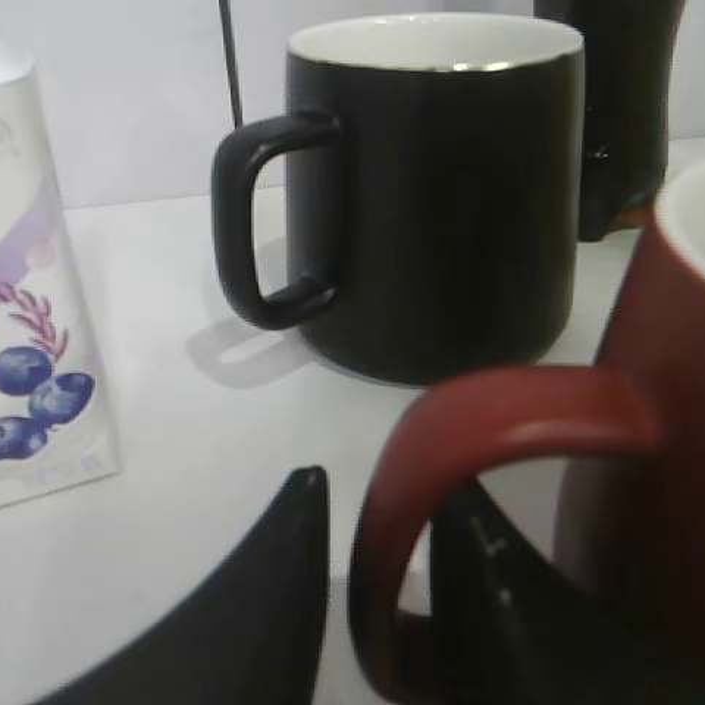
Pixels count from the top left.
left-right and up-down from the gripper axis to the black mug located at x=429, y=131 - 1 centimeter to the right / 6 centimeters up
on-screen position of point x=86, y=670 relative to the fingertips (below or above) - below
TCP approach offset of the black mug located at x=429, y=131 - 8 centimeters
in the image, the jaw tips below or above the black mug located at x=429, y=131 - below
